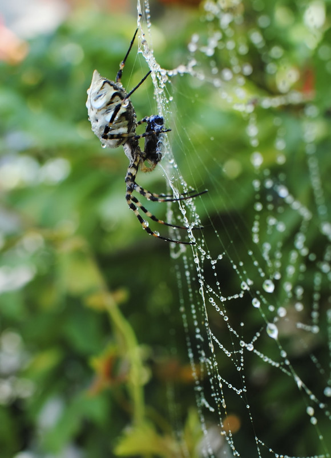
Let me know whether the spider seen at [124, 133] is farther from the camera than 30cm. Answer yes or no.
No.
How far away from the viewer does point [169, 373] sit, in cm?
19.9cm.
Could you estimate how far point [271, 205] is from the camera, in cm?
21.0cm.
